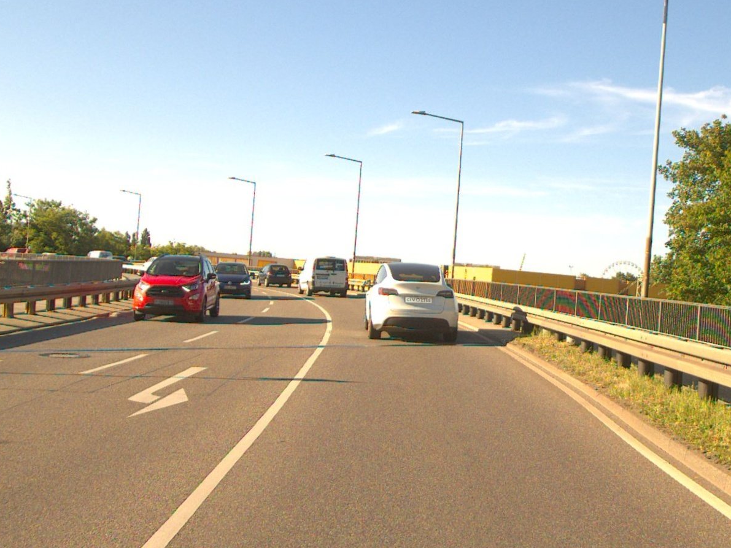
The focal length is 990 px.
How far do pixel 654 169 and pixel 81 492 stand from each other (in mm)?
19796

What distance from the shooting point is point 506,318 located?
26031mm

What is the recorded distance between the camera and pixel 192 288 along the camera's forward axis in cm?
2578

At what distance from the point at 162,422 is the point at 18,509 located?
3.41m

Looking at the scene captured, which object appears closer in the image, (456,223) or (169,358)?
(169,358)

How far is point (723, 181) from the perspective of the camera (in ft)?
72.1

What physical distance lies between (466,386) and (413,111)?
36489 mm

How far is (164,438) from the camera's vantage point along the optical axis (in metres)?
8.91

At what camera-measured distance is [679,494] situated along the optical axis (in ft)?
22.3

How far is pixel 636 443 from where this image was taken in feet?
29.1

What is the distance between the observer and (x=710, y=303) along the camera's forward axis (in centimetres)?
2188

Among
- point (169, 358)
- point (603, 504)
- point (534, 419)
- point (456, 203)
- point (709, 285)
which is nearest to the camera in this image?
point (603, 504)

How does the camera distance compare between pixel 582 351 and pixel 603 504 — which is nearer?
pixel 603 504

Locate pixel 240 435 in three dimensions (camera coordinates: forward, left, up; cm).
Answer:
(918, 114, -140)

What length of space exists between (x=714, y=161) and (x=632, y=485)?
18.2 m

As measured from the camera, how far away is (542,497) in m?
6.73

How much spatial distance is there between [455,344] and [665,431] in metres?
11.7

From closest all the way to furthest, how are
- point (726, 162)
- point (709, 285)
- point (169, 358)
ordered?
1. point (169, 358)
2. point (726, 162)
3. point (709, 285)

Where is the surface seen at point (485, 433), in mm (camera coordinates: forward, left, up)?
(9324, -1130, -1435)

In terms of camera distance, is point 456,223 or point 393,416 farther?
point 456,223

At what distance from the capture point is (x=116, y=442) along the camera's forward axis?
8.74m

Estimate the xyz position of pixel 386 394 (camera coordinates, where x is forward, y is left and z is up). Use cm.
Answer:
(1219, -27, -141)

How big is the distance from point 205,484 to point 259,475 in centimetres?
47
